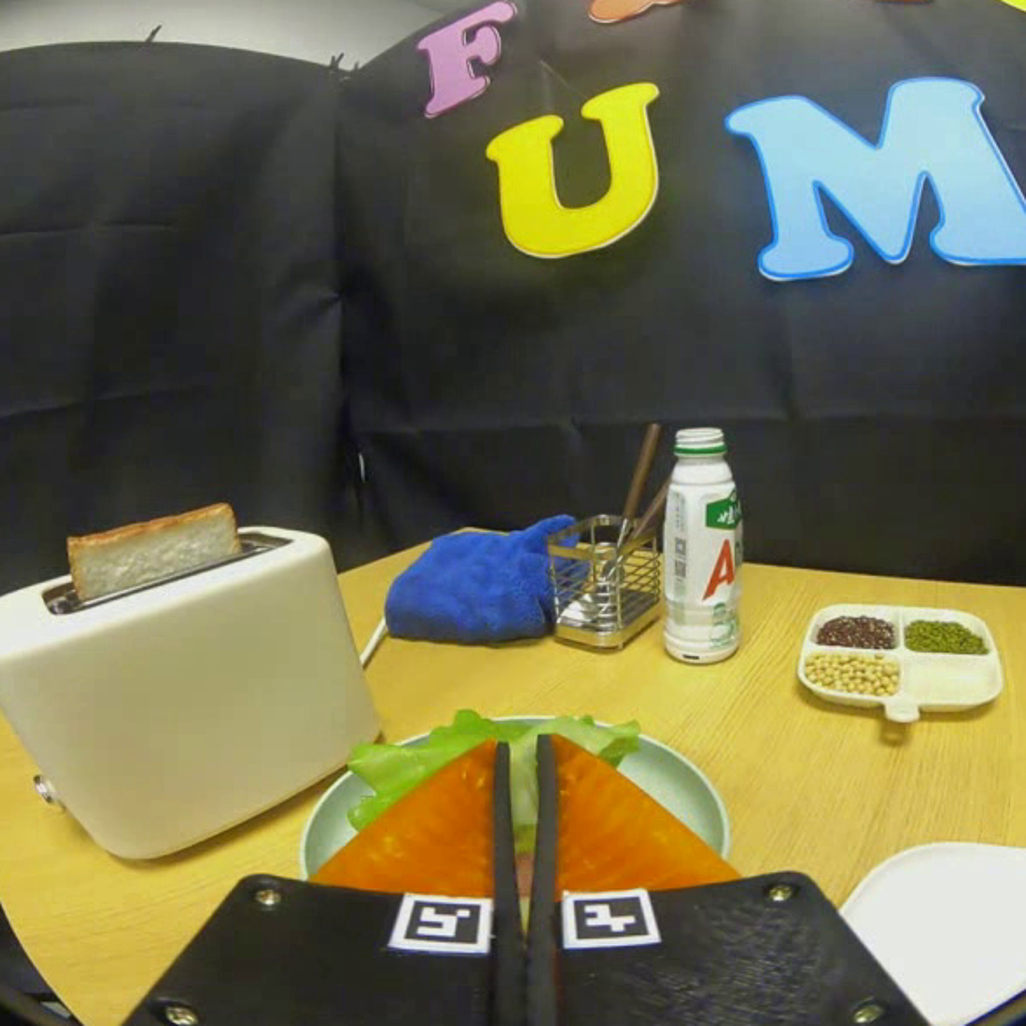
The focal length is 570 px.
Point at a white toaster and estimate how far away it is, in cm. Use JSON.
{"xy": [175, 686], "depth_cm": 23.4}
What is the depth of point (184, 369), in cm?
88.7
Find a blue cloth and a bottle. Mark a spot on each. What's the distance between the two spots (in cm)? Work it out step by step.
Blue cloth: pixel (470, 595), depth: about 51.7 cm
Bottle: pixel (702, 534), depth: about 41.3 cm
Difference in the image plane: about 19.5 cm
Depth difference = 51.7 - 41.3 = 10.4 cm
Straight-line distance = sqrt(difference in the image plane^2 + depth difference^2) = sqrt(19.5^2 + 10.4^2) = 22.1 cm
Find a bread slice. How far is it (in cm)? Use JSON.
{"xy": [129, 555], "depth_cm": 27.2}
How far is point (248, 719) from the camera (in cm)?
26.8
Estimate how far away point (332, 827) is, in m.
0.245
